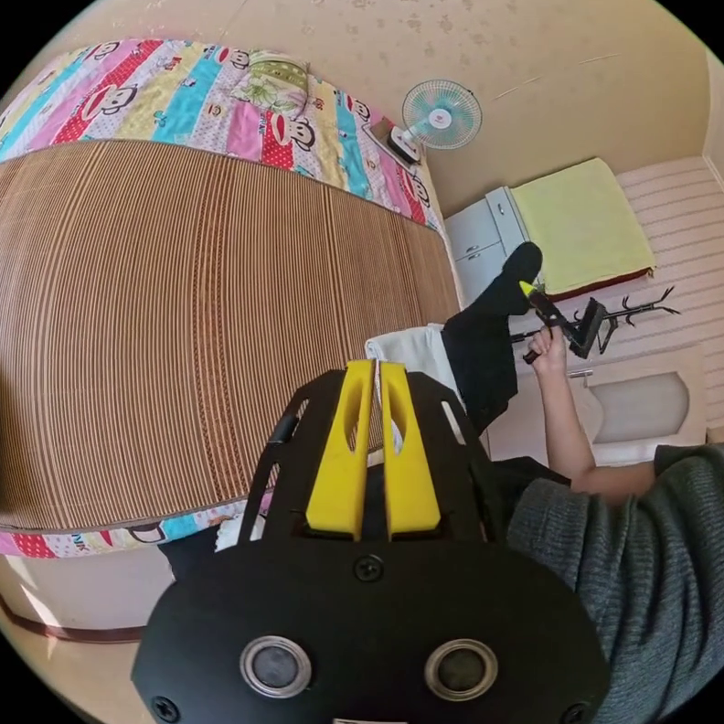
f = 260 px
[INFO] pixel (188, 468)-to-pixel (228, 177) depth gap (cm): 12
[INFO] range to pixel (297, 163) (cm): 60
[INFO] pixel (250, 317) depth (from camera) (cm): 47
